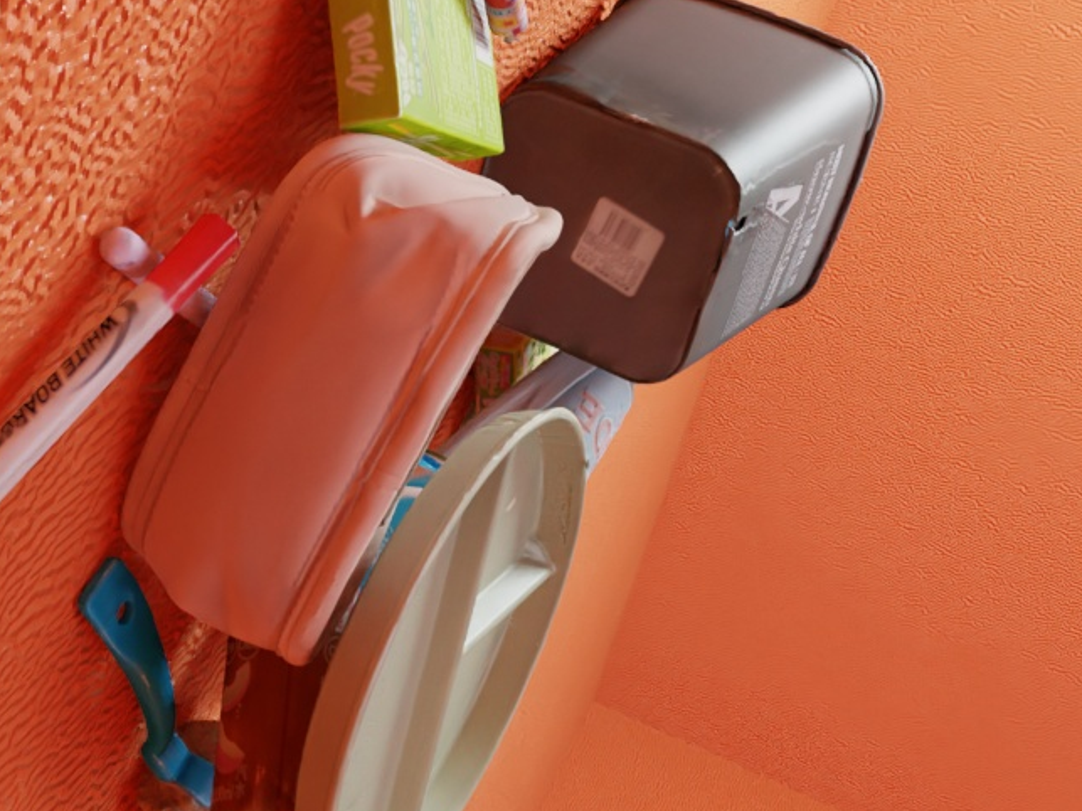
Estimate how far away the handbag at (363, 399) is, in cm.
63.8
